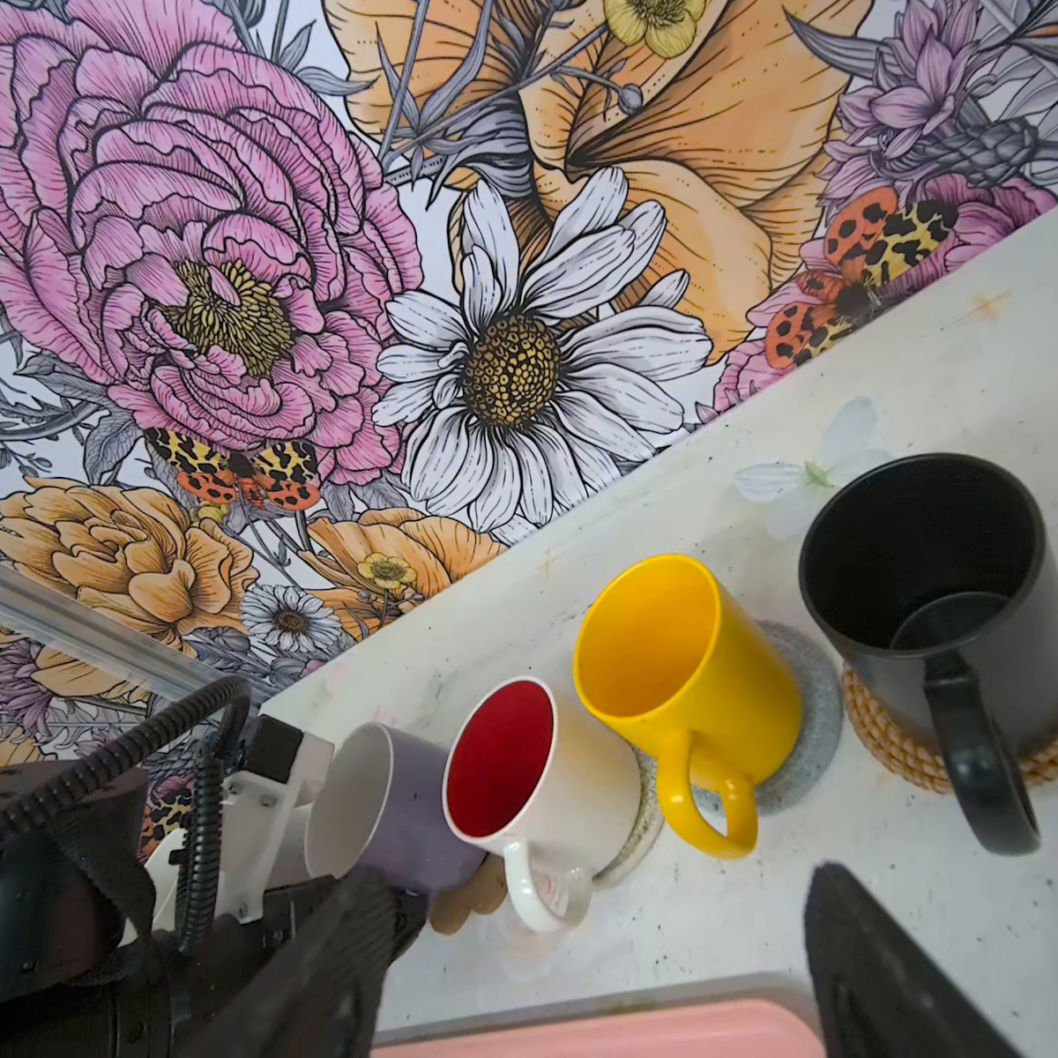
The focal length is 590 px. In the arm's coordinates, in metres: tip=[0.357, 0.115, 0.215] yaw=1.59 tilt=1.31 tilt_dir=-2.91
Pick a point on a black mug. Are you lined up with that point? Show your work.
Black mug: at (934, 597)
Going straight down, the gripper lands at: (945, 1050)
Gap right in the image ≈ 0.062 m
Gap up in the image ≈ 0.153 m
Image right, in the arm's axes = (cos(yaw), sin(yaw)) = (cos(1.59), sin(1.59)) = (-0.019, 1.000)
Image up, in the arm's axes = (-sin(yaw), cos(yaw)) = (-1.000, -0.019)
Move = gap right × image right + gap up × image up = 0.062 × (-0.019, 1.000) + 0.153 × (-1.000, -0.019) = (-0.154, 0.059) m
Goal = tip + move = (0.357, 0.115) + (-0.154, 0.059) = (0.203, 0.174) m
Length of the move = √((-0.154)² + 0.059²) = 0.165 m
Lined up (within 0.02 m)? 0.165 ≥ 0.02, so no
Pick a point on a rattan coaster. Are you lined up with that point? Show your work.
Rattan coaster: at (1046, 765)
Going straight down, the gripper lands at: (945, 1050)
Gap right in the image ≈ 0.071 m
Gap up in the image ≈ 0.079 m
Image right, in the arm's axes = (cos(yaw), sin(yaw)) = (cos(1.59), sin(1.59)) = (-0.019, 1.000)
Image up, in the arm's axes = (-sin(yaw), cos(yaw)) = (-1.000, -0.019)
Move = gap right × image right + gap up × image up = 0.071 × (-0.019, 1.000) + 0.079 × (-1.000, -0.019) = (-0.080, 0.069) m
Goal = tip + move = (0.357, 0.115) + (-0.080, 0.069) = (0.277, 0.184) m
Length of the move = √((-0.080)² + 0.069²) = 0.106 m
Lined up (within 0.02 m)? 0.106 ≥ 0.02, so no
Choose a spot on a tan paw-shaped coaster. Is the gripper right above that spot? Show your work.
Tan paw-shaped coaster: at (481, 894)
Going straight down, the gripper lands at: (945, 1050)
Gap right in the image ≈ -0.249 m
Gap up in the image ≈ 0.095 m
Image right, in the arm's axes = (cos(yaw), sin(yaw)) = (cos(1.59), sin(1.59)) = (-0.019, 1.000)
Image up, in the arm's axes = (-sin(yaw), cos(yaw)) = (-1.000, -0.019)
Move = gap right × image right + gap up × image up = -0.249 × (-0.019, 1.000) + 0.095 × (-1.000, -0.019) = (-0.090, -0.251) m
Goal = tip + move = (0.357, 0.115) + (-0.090, -0.251) = (0.267, -0.136) m
Length of the move = √((-0.090)² + (-0.251)²) = 0.267 m
Lined up (within 0.02 m)? 0.267 ≥ 0.02, so no
